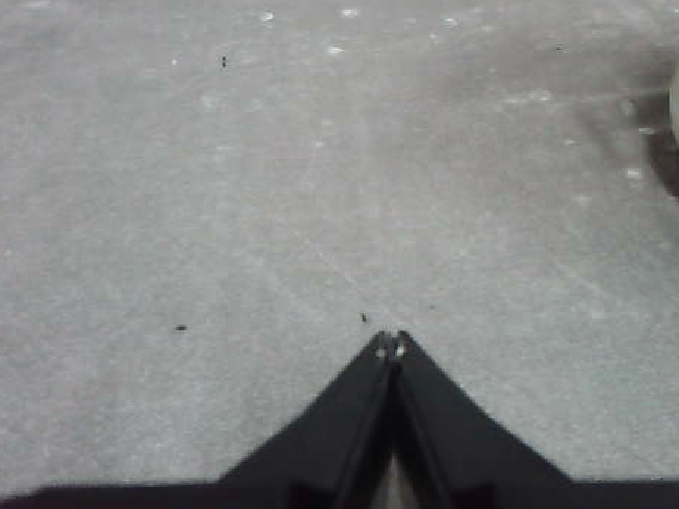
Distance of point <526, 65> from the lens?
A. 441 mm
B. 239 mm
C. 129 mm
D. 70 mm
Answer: A
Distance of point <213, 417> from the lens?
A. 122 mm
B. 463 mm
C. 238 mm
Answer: C
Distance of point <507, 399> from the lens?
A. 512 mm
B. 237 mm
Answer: B
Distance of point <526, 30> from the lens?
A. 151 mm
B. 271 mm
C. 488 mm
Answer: C
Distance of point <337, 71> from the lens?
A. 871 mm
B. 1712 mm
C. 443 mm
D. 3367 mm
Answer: C
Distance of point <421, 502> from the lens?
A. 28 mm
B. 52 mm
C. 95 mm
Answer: C
